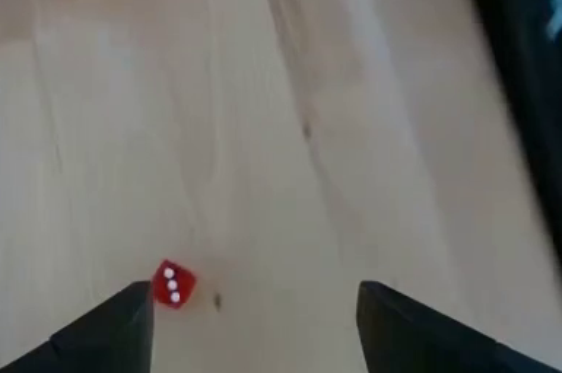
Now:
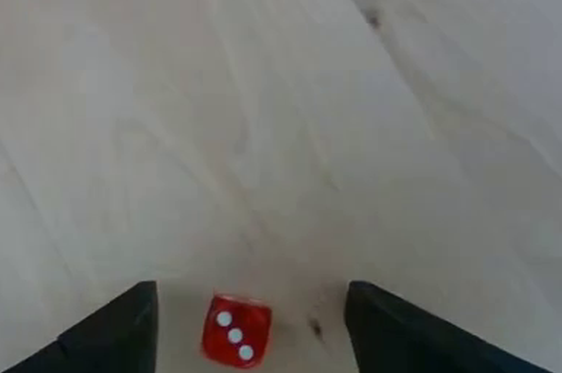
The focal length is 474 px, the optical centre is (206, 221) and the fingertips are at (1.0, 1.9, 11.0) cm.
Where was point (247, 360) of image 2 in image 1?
[175, 302]
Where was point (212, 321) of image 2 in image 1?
[161, 273]
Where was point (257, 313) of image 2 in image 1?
[187, 275]
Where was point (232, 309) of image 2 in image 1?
[174, 268]
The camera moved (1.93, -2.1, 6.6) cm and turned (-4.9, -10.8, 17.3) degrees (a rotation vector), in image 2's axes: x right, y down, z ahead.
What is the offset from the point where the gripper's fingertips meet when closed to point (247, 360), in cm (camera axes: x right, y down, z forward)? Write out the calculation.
Match in image 1: (175, 302)
Lens distortion: small
Corrected for the turn = (175, 302) rotated by (4.9, 10.8, -17.3) degrees = (283, 254)
Parallax in y = 254 − 360 = -106 px
Pixels from centre = 254 − 221 = 33 px
Depth = (focal length × move down − pixels from centre × move ahead) / parallax = (474 × (-2.1) − 33 × 6.6) / (-106) = (-995.4 − 217.8) / (-106) = -1213.2 / (-106) = 11.4 cm
Right of the camera = (x − centre x) × depth / focal length = (247 − 206) × 11.4 / 474 = 1.0 cm
Down from the camera = (y − centre y) × depth / focal length = (360 − 221) × 11.4 / 474 = 3.3 cm
From the fingertips = (right, down, depth) − fingertips = (1.0, 3.3, 11.4) − (1.0, 1.9, 11.0) = (0.0, 1.4, 0.4) cm
Between the fingers? maybe
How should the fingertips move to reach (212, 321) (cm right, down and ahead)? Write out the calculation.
Match in image 1: (161, 273)
Lens distortion: small
Corrected for the turn = (161, 273) rotated by (4.9, 10.8, -17.3) degrees = (261, 230)
Parallax in y = 230 − 321 = -91 px
Pixels from centre = 230 − 221 = 9 px
Depth = (focal length × move down − pixels from centre × move ahead) / parallax = (474 × (-2.1) − 9 × 6.6) / (-91) = (-995.4 − 59.4) / (-91) = -1054.8 / (-91) = 11.6 cm
Right of the camera = (x − centre x) × depth / focal length = (212 − 206) × 11.6 / 474 = 0.1 cm
Down from the camera = (y − centre y) × depth / focal length = (321 − 221) × 11.6 / 474 = 2.4 cm
From the fingertips = (right, down, depth) − fingertips = (0.1, 2.4, 11.6) − (1.0, 1.9, 11.0) = (-0.9, 0.5, 0.6) cm
Between the fingers? yes
